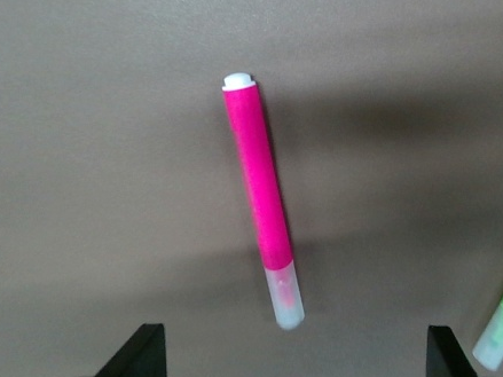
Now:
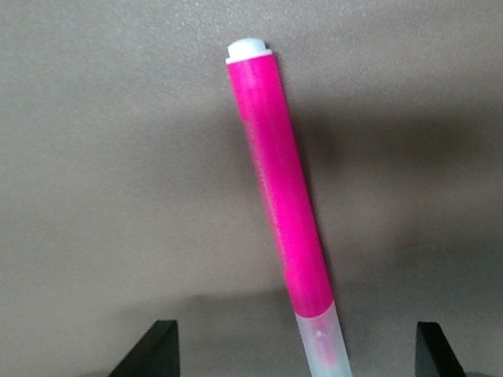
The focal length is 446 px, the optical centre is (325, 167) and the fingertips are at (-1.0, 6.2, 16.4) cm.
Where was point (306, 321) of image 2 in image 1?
[271, 272]
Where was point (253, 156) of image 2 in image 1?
[239, 155]
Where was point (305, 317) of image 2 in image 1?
[271, 270]
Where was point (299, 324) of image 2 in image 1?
[267, 273]
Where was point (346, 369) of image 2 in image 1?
[300, 310]
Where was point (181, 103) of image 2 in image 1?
[176, 96]
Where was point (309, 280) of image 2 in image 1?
[275, 243]
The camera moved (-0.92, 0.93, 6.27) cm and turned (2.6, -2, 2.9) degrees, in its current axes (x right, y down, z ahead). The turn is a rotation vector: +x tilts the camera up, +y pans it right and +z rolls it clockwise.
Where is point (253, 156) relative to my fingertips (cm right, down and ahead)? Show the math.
Match in image 1: (239, 155)
Lens distortion: small
With the camera's turn undone = (239, 155) rotated by (-2.6, 2, -2.9) degrees = (255, 179)
Disparity in y = 179 - 156 = 23 px
Pixels from centre = 179 - 167 = 12 px
Depth = (focal length * move down - pixels from centre * move ahead) / disparity = (446 * 0.93 - 12 * 6.27) / 23 = (414.78 - 75.24) / 23 = 339.54 / 23 = 14.8 cm
Right of the camera = (x - centre x) * depth / focal length = (253 - 325) * 14.8 / 446 = -2.4 cm
Down from the camera = (y - centre y) * depth / focal length = (156 - 167) * 14.8 / 446 = -0.4 cm
From the fingertips = (right, down, depth) - fingertips = (-2.4, -0.4, 14.8) - (-1.0, 6.2, 16.4) = (-1.4, -6.6, -1.6) cm
If I closed now, would that point be between the fingertips? no
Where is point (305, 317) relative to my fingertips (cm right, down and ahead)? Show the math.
Match in image 1: (271, 270)
Lens distortion: small
With the camera's turn undone = (271, 270) rotated by (-2.6, 2, -2.9) degrees = (292, 293)
Disparity in y = 293 - 317 = -24 px
Pixels from centre = 293 - 167 = 126 px
Depth = (focal length * move down - pixels from centre * move ahead) / disparity = (446 * 0.93 - 126 * 6.27) / (-24) = (414.78 - 790.02) / (-24) = -375.24 / (-24) = 15.6 cm
Right of the camera = (x - centre x) * depth / focal length = (305 - 325) * 15.6 / 446 = -0.7 cm
Down from the camera = (y - centre y) * depth / focal length = (317 - 167) * 15.6 / 446 = 5.2 cm
From the fingertips = (right, down, depth) - fingertips = (-0.7, 5.2, 15.6) - (-1.0, 6.2, 16.4) = (0.3, -1.0, -0.8) cm
If I closed now, would that point be between the fingertips? yes
